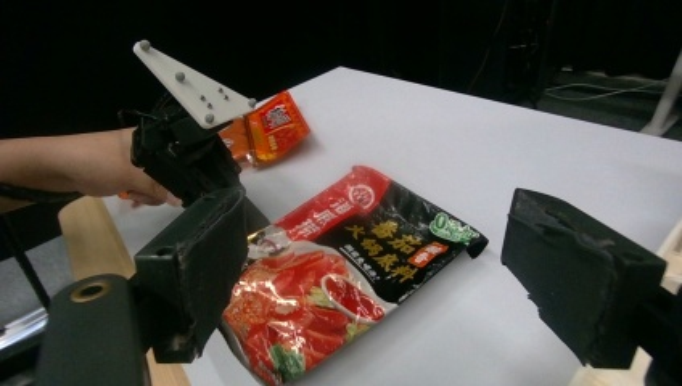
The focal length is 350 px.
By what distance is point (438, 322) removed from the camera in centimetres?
25.1

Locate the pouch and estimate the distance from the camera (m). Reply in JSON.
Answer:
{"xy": [338, 266], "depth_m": 0.276}

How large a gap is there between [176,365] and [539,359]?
9.92 inches

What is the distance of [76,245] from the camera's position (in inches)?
16.00

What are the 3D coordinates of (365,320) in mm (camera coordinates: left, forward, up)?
(-18, 243, -89)

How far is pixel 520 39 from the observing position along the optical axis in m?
1.594

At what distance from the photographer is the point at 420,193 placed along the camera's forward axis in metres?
0.368

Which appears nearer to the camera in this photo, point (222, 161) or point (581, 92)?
point (222, 161)

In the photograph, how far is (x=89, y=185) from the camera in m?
0.314

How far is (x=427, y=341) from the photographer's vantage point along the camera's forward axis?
0.789ft

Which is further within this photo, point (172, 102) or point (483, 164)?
point (483, 164)

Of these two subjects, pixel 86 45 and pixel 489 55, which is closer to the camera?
pixel 86 45

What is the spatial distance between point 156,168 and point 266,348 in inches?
6.56

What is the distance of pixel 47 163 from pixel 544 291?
14.82 inches

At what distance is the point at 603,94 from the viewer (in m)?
1.726

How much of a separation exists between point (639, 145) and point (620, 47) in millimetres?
1863

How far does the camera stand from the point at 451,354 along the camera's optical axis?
23.1 centimetres

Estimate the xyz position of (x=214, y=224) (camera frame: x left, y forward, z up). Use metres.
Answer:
(0.028, 0.077, -0.007)
